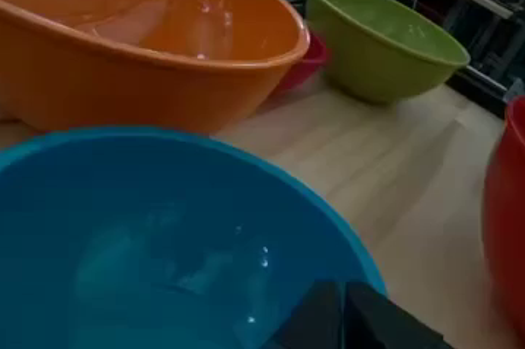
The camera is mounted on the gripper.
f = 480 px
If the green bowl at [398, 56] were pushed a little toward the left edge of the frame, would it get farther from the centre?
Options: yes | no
no
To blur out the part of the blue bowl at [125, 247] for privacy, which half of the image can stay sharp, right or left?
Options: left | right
right
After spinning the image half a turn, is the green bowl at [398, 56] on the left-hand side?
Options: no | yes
yes
